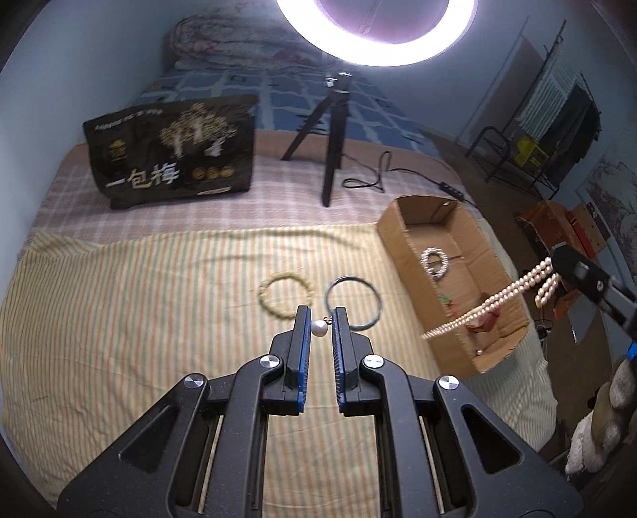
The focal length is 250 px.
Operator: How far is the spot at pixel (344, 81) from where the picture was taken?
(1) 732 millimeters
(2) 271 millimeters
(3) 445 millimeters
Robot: 2
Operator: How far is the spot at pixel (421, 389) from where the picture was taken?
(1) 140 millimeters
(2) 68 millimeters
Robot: 2
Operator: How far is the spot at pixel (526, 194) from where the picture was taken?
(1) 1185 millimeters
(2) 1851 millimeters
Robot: 2
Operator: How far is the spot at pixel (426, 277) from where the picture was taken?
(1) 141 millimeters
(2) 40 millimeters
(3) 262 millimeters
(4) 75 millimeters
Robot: 3
